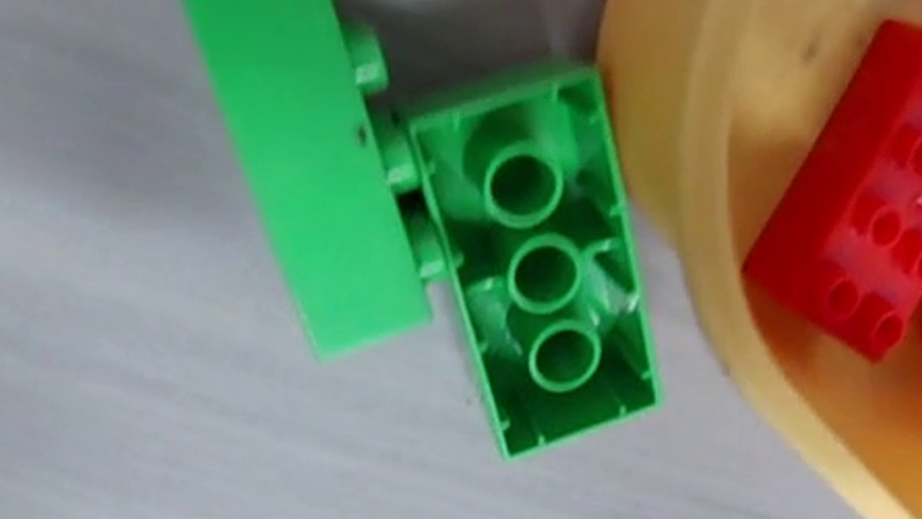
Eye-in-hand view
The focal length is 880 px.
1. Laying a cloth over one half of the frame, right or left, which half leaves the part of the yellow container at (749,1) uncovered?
Left.
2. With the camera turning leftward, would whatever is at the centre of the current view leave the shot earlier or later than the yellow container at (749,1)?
Later.
